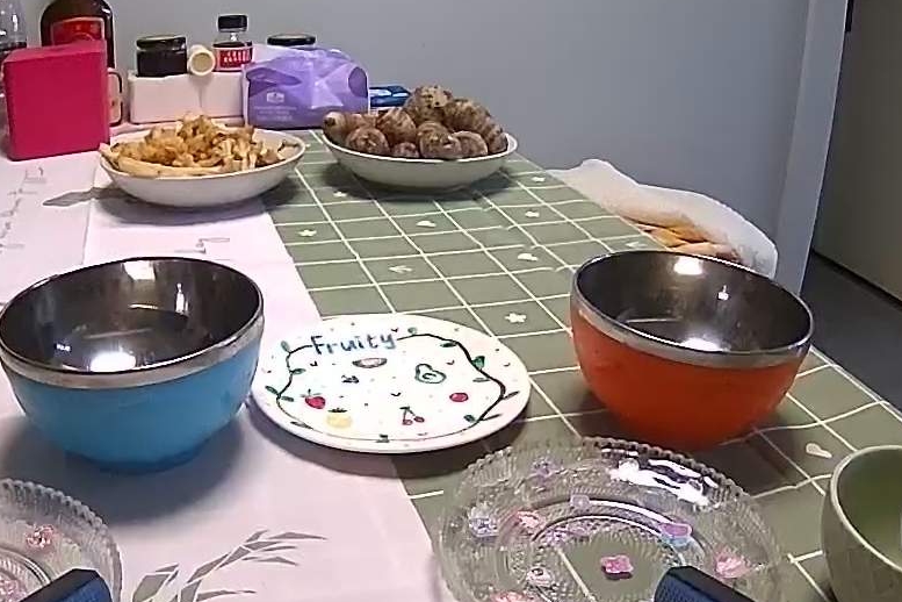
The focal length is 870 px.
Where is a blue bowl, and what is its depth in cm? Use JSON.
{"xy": [117, 378], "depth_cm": 33.8}
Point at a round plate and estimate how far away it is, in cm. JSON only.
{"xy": [555, 546], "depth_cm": 35.3}
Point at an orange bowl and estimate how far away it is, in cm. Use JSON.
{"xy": [716, 367], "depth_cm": 36.6}
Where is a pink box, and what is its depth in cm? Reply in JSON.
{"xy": [52, 90], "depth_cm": 87.9}
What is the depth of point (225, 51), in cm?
107.0
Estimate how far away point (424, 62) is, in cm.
124.1
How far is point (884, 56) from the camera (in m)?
2.277
